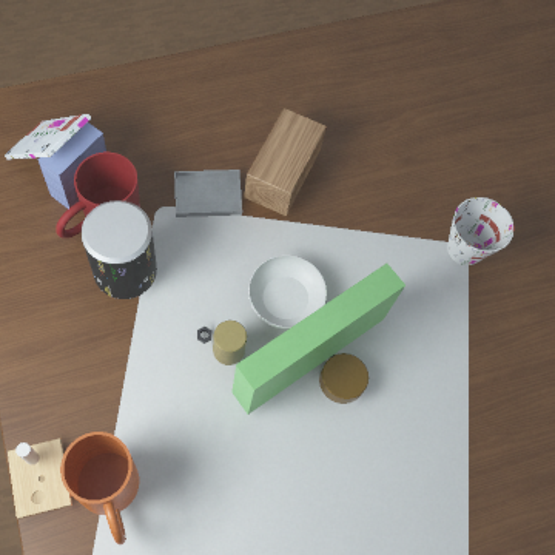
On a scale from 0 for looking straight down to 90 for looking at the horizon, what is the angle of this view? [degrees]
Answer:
24
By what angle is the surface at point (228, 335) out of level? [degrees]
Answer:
0
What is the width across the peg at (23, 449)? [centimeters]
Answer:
1.4
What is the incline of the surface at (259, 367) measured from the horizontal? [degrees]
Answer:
0
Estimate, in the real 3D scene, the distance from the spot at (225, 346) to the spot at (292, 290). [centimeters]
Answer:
12.6
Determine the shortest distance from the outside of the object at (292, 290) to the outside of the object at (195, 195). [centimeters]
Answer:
7.7
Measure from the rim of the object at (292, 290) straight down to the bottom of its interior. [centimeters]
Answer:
2.1
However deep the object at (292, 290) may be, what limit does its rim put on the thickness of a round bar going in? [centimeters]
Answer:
8.8
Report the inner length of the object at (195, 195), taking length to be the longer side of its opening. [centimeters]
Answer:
7.7
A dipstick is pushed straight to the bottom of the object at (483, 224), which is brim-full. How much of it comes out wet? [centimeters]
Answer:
6.5
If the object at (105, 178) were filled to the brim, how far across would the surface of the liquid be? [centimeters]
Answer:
6.7
